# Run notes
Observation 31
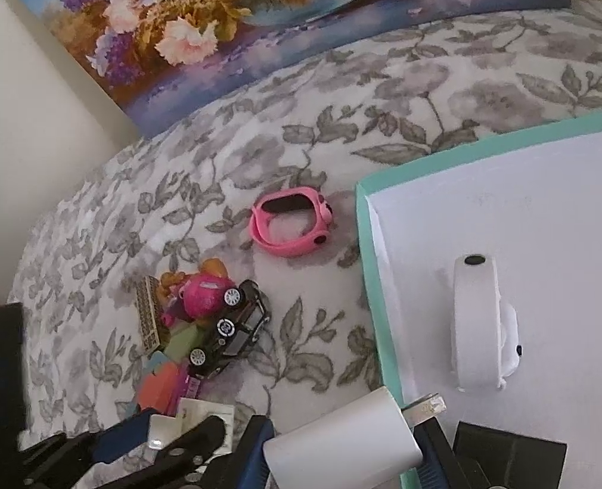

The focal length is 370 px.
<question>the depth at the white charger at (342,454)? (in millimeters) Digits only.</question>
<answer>87</answer>
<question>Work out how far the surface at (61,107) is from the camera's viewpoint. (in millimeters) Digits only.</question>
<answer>528</answer>
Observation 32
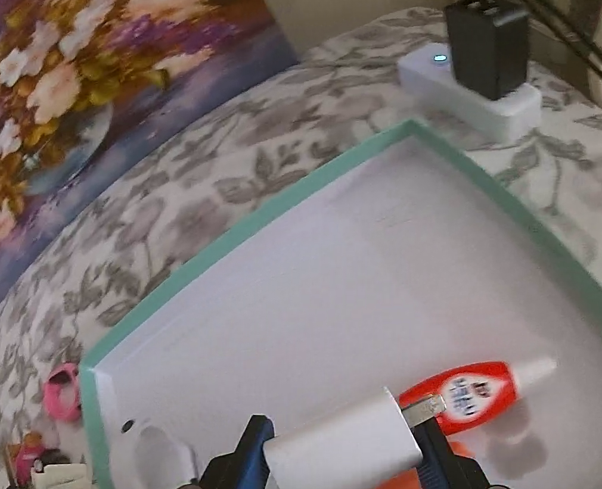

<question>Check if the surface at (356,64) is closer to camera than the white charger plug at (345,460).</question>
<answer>No.</answer>
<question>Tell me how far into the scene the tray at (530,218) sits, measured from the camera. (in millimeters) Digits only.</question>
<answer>158</answer>
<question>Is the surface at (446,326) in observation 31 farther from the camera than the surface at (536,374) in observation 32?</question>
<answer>Yes.</answer>
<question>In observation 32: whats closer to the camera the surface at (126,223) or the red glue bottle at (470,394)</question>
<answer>red glue bottle at (470,394)</answer>
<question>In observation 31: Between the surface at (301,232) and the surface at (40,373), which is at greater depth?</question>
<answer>surface at (40,373)</answer>
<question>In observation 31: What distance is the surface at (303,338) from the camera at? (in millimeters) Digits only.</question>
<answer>220</answer>
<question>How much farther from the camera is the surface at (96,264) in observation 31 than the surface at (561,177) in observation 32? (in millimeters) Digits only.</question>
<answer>225</answer>
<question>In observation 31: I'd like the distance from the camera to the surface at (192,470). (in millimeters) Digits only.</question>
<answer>136</answer>
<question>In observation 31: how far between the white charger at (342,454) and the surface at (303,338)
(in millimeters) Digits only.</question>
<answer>133</answer>
